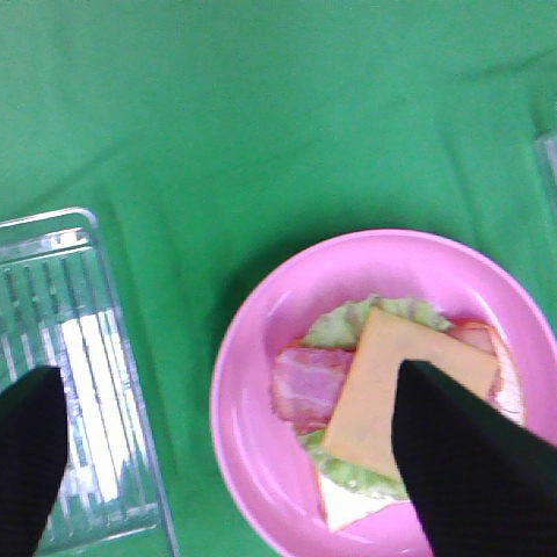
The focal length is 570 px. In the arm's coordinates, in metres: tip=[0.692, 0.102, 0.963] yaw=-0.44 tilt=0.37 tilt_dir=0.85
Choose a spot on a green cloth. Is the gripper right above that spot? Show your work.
Green cloth: pixel (229, 134)
Spot straight below the gripper: (179, 302)
Offset right in the picture ≈ 0.028 m
Offset up in the picture ≈ 0.105 m
Picture right, in the arm's axes = (cos(yaw), sin(yaw)) = (cos(-0.44), sin(-0.44)) = (0.905, -0.426)
Picture up, in the arm's axes = (-sin(yaw), cos(yaw)) = (0.426, 0.905)
Move = offset right × picture right + offset up × picture up = 0.028 × (0.905, -0.426) + 0.105 × (0.426, 0.905) = (0.070, 0.083) m
New position = tip + move = (0.692, 0.102) + (0.070, 0.083) = (0.762, 0.185) m
Length of the move = √(0.070² + 0.083²) = 0.109 m
Lined up (within 0.02 m)? 0.109 ≥ 0.02, so no
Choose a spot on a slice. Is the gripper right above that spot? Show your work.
Slice: pixel (359, 432)
Spot straight below the gripper: (179, 302)
Offset right in the picture ≈ 0.102 m
Offset up in the picture ≈ -0.069 m
Picture right, in the arm's axes = (cos(yaw), sin(yaw)) = (cos(-0.44), sin(-0.44)) = (0.905, -0.426)
Picture up, in the arm's axes = (-sin(yaw), cos(yaw)) = (0.426, 0.905)
Move = offset right × picture right + offset up × picture up = 0.102 × (0.905, -0.426) + (-0.069) × (0.426, 0.905) = (0.063, -0.106) m
New position = tip + move = (0.692, 0.102) + (0.063, -0.106) = (0.755, -0.004) m
Length of the move = √(0.063² + (-0.106)²) = 0.123 m
Lined up (within 0.02 m)? 0.123 ≥ 0.02, so no
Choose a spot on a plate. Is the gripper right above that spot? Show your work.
Plate: pixel (391, 263)
Spot straight below the gripper: (179, 302)
Offset right in the picture ≈ 0.128 m
Offset up in the picture ≈ 0.027 m
Picture right, in the arm's axes = (cos(yaw), sin(yaw)) = (cos(-0.44), sin(-0.44)) = (0.905, -0.426)
Picture up, in the arm's axes = (-sin(yaw), cos(yaw)) = (0.426, 0.905)
Move = offset right × picture right + offset up × picture up = 0.128 × (0.905, -0.426) + 0.027 × (0.426, 0.905) = (0.127, -0.030) m
New position = tip + move = (0.692, 0.102) + (0.127, -0.030) = (0.819, 0.072) m
Length of the move = √(0.127² + (-0.030)²) = 0.130 m
Lined up (within 0.02 m)? 0.130 ≥ 0.02, so no
